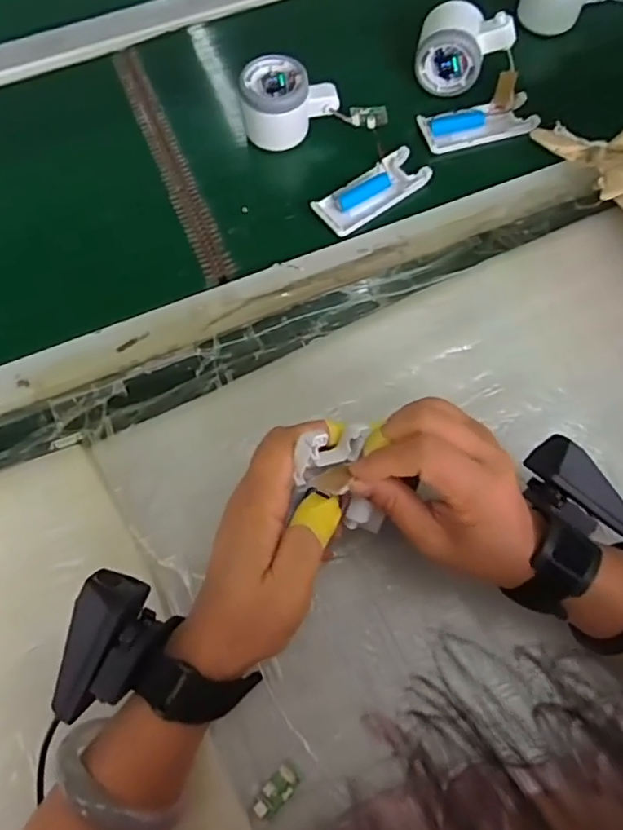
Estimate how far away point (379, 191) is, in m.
0.493
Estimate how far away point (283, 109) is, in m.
0.479
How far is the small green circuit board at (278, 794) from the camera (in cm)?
33.9
